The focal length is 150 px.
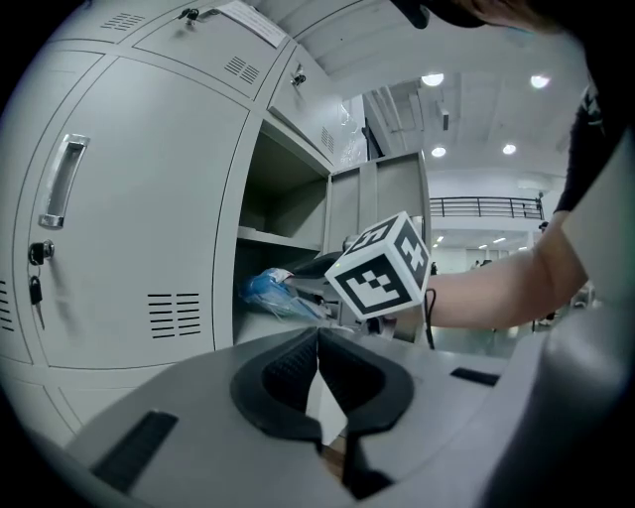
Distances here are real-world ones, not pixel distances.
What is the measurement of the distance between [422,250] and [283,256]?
52.5cm

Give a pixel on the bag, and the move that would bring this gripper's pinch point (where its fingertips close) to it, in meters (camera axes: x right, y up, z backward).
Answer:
(266,291), offset (-0.097, -0.012, -0.141)

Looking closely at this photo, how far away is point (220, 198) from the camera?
0.619ft

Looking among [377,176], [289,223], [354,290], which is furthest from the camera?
[289,223]

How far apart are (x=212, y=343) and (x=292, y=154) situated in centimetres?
42.3

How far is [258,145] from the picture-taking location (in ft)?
0.963

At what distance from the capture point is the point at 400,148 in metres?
4.160

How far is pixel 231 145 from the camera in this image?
188 mm

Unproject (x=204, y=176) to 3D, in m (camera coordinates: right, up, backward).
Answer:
(-0.156, 0.108, -0.166)

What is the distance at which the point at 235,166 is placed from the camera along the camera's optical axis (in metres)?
0.199

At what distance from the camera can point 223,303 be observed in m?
0.199

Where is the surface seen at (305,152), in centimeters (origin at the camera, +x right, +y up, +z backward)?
(-3.0, 25.1, -32.8)

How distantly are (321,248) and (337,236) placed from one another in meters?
0.067

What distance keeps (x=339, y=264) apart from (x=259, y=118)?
308 millimetres

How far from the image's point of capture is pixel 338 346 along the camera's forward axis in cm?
8.1

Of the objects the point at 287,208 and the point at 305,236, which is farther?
the point at 287,208

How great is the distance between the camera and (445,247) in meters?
4.662

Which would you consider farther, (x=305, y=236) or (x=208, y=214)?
(x=305, y=236)
